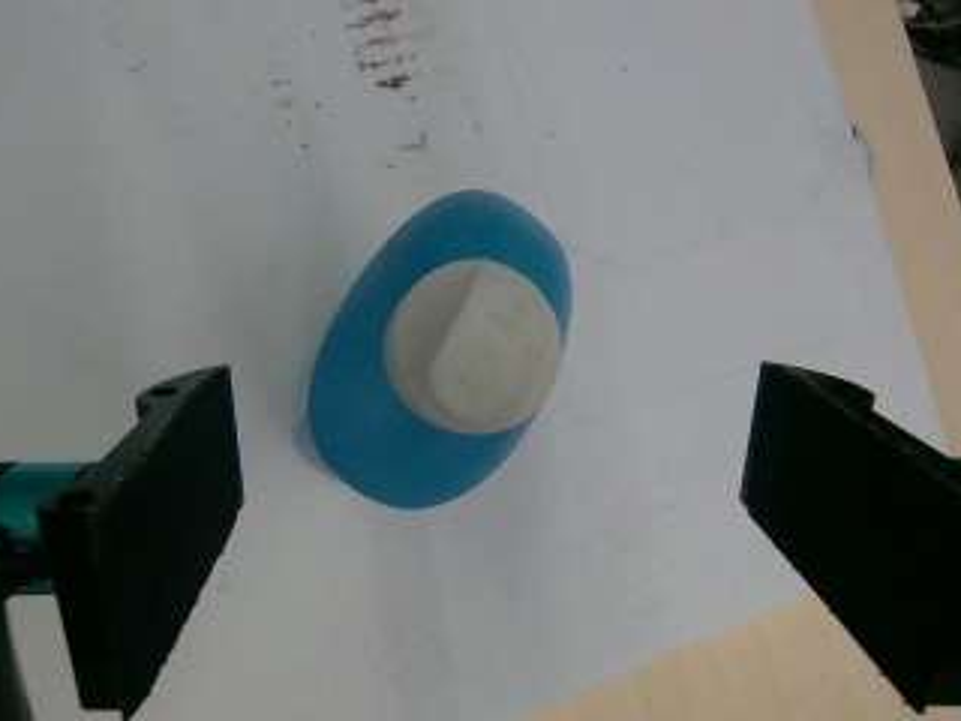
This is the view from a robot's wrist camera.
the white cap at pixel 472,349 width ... 1.2 inches
